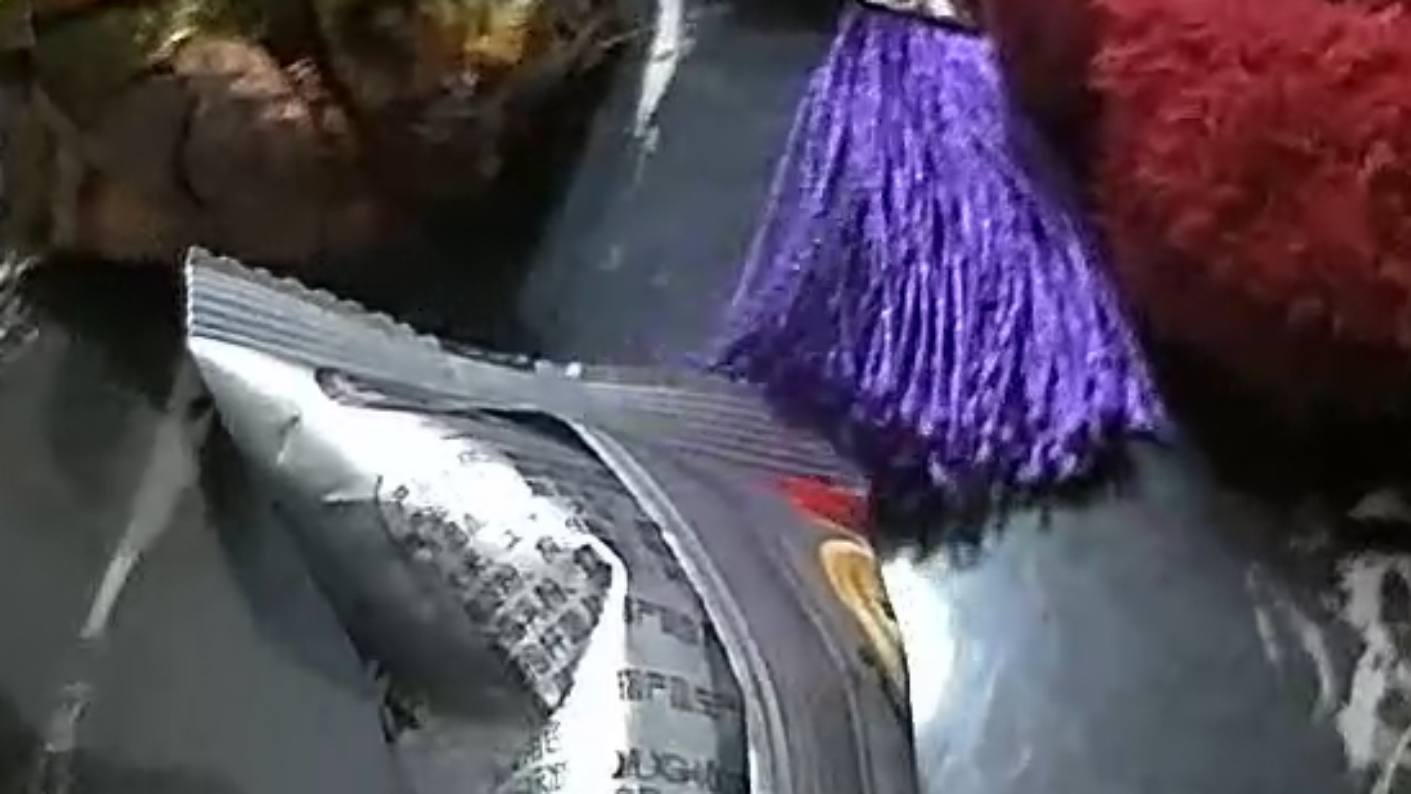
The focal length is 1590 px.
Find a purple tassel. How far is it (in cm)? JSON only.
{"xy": [952, 263], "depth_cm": 17.4}
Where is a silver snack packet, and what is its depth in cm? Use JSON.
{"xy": [592, 705], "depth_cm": 10.6}
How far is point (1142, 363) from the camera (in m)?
0.166
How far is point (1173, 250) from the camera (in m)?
0.148
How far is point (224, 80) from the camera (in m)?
0.170
